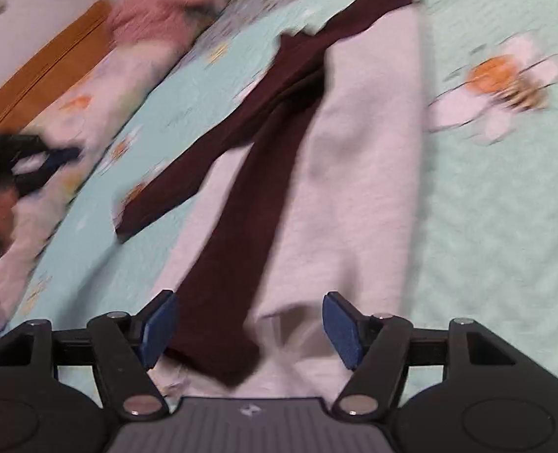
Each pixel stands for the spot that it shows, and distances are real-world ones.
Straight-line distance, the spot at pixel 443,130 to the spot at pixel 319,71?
Approx. 153 mm
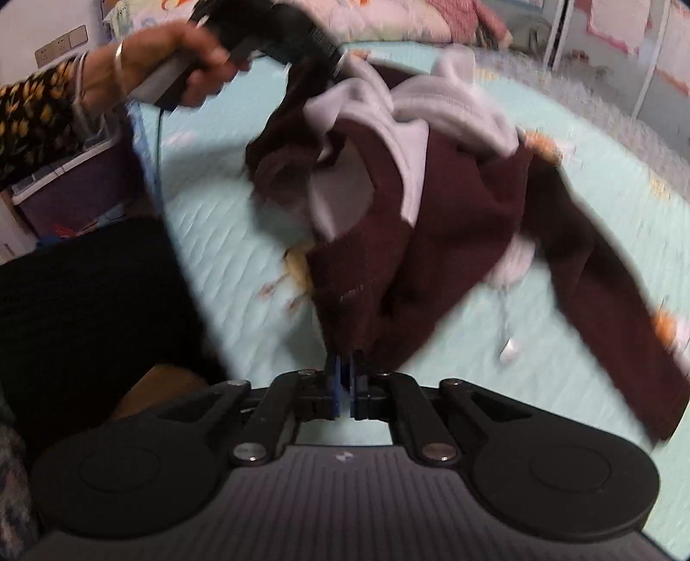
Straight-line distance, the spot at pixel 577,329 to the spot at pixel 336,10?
Approx. 988 mm
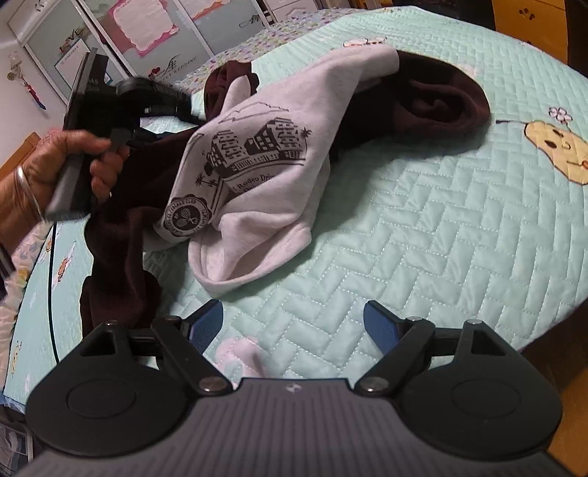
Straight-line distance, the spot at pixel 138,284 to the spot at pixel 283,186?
Approx. 162 mm
